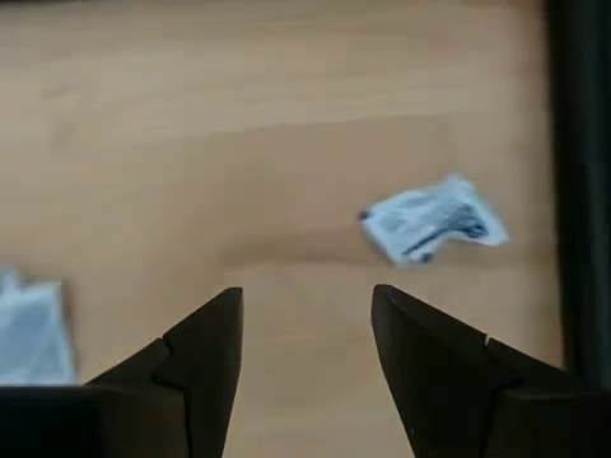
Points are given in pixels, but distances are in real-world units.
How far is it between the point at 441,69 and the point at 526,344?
135mm

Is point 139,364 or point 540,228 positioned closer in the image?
point 139,364

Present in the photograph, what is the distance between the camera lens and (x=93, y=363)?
0.587 feet

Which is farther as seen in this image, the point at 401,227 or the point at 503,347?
the point at 401,227

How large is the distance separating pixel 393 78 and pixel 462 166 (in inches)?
2.01

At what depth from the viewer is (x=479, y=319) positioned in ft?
0.67

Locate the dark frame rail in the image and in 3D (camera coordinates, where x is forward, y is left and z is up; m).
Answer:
(588, 191), at (0.198, -0.126, 0.017)

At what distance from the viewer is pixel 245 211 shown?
7.28 inches

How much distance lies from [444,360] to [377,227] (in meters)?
0.12

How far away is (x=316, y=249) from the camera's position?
19.0cm

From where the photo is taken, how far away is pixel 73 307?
0.579 ft

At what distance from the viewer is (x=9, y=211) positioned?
0.17 m

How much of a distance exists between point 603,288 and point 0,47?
0.29 meters

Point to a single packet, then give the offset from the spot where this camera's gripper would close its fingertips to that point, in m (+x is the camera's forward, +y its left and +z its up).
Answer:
(433, 219), offset (0.086, -0.058, 0.023)

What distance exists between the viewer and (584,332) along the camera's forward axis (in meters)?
0.20

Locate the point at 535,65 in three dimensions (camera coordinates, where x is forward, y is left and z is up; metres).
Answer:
(0.199, -0.104, 0.075)

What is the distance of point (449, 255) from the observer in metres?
0.20

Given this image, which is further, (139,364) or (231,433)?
(231,433)

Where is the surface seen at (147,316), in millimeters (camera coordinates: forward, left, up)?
(181, 72, -40)
